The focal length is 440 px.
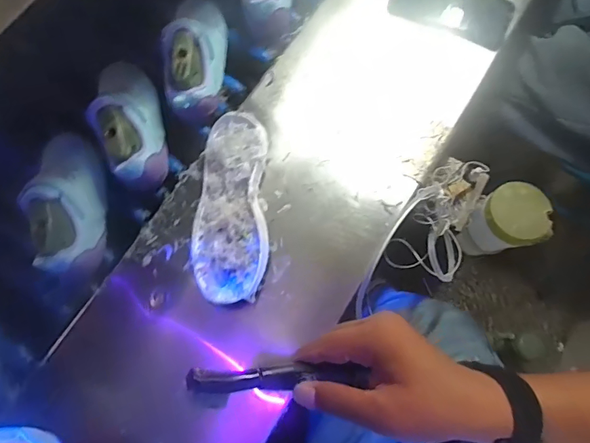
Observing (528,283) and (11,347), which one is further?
(528,283)

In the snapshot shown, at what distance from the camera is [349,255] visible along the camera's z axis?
1.617ft

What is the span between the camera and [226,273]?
46.5 centimetres

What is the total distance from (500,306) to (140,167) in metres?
0.98

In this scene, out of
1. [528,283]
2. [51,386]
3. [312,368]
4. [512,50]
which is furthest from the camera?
[528,283]

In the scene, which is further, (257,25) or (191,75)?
(257,25)

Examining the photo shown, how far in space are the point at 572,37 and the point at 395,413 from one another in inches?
26.57

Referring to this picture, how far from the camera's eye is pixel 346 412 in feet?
0.95

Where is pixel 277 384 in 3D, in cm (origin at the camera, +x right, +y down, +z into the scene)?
(-1.2, 11.8, 31.9)

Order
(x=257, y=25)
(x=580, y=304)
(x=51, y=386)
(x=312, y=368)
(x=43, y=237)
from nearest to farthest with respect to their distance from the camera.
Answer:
(x=312, y=368)
(x=43, y=237)
(x=51, y=386)
(x=257, y=25)
(x=580, y=304)

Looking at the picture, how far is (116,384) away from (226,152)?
316 mm

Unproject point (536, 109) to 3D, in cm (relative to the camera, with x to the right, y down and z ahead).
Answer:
(38.8, -18.0, 68.5)

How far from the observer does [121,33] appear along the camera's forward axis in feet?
2.69

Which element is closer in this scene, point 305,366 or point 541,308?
point 305,366

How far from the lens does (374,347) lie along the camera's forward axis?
0.988 feet

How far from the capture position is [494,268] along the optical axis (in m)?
1.12

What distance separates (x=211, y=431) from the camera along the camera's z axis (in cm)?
61.7

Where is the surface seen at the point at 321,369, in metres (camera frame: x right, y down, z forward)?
(0.020, 0.109, 0.326)

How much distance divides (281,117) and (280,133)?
22mm

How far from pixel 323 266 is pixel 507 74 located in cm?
48.7

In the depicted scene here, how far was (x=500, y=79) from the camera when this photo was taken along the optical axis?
0.73m

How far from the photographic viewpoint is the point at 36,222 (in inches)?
18.80

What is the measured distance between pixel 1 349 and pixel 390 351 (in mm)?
464
